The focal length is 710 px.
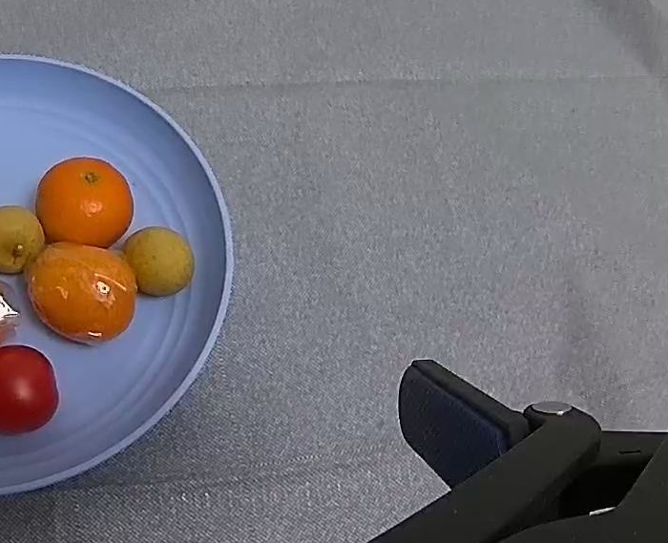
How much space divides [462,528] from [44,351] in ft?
0.686

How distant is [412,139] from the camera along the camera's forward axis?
346 millimetres

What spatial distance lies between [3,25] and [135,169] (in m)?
0.126

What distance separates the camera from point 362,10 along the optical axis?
385 millimetres

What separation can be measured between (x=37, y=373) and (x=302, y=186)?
0.475 ft

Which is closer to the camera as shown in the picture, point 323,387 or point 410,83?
point 323,387

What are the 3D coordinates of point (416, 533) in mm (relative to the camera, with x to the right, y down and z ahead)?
(9, 27, 70)

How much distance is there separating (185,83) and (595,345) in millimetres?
230

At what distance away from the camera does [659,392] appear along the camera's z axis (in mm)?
303

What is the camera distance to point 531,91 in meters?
0.384

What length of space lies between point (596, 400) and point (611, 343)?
3.1cm

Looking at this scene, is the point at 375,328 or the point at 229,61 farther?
the point at 229,61

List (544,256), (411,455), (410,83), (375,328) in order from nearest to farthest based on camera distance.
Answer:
(411,455)
(375,328)
(544,256)
(410,83)

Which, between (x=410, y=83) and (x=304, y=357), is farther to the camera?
(x=410, y=83)

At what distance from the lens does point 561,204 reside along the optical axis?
347mm

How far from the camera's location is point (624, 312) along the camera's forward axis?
32.2cm

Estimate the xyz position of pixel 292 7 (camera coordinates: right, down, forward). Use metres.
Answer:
(-0.019, -0.145, 0.375)

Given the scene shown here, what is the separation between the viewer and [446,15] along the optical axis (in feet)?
1.307

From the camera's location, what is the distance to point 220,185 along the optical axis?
1.008 feet

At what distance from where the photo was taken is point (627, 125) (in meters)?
0.391

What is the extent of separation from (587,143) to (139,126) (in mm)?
240

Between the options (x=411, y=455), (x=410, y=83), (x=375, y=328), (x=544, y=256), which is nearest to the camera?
(x=411, y=455)

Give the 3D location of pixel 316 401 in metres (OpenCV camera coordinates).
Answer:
(-0.006, 0.049, 0.267)
